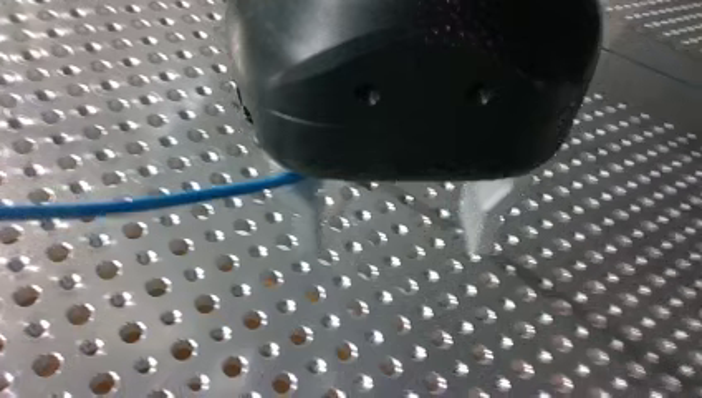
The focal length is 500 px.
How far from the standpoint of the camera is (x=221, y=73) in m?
0.28

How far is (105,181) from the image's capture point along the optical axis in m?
0.22

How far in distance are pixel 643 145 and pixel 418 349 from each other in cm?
24.2

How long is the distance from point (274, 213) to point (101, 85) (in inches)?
4.25

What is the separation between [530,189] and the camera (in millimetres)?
292

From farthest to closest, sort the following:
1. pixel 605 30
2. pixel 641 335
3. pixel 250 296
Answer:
1. pixel 605 30
2. pixel 641 335
3. pixel 250 296

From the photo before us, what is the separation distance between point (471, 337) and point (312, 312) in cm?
7.3

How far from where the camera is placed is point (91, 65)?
254 millimetres

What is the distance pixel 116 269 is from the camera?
0.655 feet

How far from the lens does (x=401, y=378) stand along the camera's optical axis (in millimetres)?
206

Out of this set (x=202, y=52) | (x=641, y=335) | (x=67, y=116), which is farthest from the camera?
(x=202, y=52)

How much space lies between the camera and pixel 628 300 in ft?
0.88

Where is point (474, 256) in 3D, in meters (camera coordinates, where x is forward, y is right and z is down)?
(0.251, 0.059, 0.023)

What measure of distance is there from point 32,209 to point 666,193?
13.93 inches

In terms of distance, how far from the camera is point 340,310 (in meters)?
0.22

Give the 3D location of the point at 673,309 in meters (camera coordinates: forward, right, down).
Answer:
(0.270, 0.170, 0.053)

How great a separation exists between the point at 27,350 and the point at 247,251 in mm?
86

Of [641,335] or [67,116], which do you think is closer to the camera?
[67,116]

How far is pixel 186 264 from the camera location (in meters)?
0.21

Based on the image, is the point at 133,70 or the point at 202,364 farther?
the point at 133,70

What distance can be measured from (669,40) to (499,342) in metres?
0.38

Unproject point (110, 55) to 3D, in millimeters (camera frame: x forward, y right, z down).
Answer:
(261, -126, -80)

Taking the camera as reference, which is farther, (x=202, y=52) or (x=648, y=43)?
(x=648, y=43)
